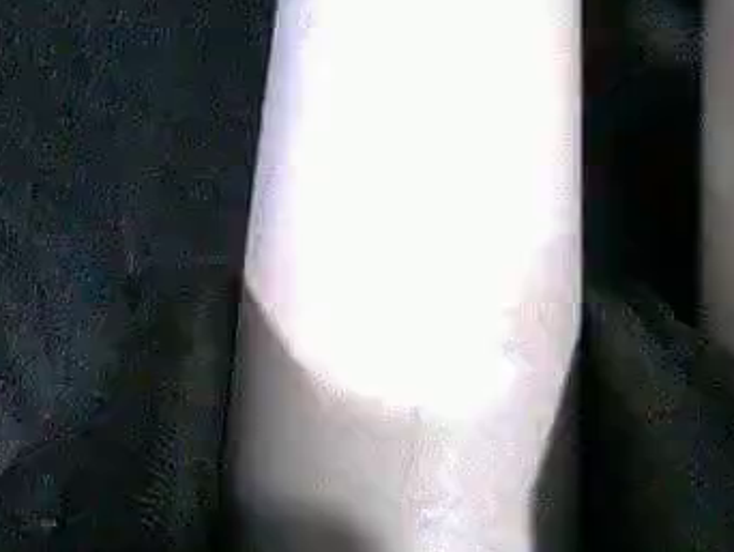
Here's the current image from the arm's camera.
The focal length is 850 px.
What is the true 3D distance from point 43,11 to point 149,213? A rough figure will do.
Roughly 5 cm.
Report the depth value at point 181,252. A rough figure will do.
Around 15 cm.
does the camera sit more than 26 cm from point 76,99
nope
need distance point 181,252 to point 48,28
A rough figure will do.
Close to 5 cm.
